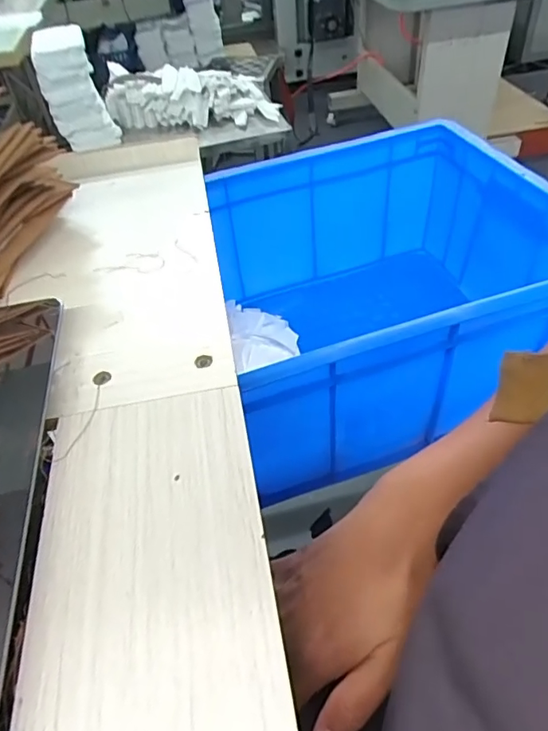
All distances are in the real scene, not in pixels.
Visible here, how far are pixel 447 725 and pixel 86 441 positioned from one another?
0.749 feet

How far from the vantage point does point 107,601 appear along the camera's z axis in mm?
236

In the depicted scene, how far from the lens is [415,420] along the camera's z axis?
529 mm

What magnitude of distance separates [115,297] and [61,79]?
49.98 inches

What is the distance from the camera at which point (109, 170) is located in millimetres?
571

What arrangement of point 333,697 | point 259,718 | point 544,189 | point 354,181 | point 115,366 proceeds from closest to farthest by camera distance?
point 259,718 < point 333,697 < point 115,366 < point 544,189 < point 354,181

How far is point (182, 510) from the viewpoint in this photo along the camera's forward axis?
0.267 meters

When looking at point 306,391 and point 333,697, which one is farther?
point 306,391

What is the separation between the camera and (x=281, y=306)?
0.736 meters

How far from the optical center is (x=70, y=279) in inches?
16.80

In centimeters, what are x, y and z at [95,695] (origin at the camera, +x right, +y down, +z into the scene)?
(-7.3, 13.5, 21.1)

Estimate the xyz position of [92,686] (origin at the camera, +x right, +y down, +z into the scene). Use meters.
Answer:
(-0.075, 0.133, 0.213)

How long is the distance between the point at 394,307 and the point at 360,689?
1.732 ft

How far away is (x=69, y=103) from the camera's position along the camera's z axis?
139.9 cm

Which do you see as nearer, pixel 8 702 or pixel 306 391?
pixel 8 702

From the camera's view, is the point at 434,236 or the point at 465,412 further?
the point at 434,236

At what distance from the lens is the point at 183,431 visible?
11.97 inches

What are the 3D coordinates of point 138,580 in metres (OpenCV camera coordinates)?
(-0.064, 0.102, 0.242)

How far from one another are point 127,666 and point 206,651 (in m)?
0.033

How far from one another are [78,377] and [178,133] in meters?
1.364

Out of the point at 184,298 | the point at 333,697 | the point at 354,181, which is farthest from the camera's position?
the point at 354,181

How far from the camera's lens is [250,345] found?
618 mm

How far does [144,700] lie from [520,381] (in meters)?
0.199
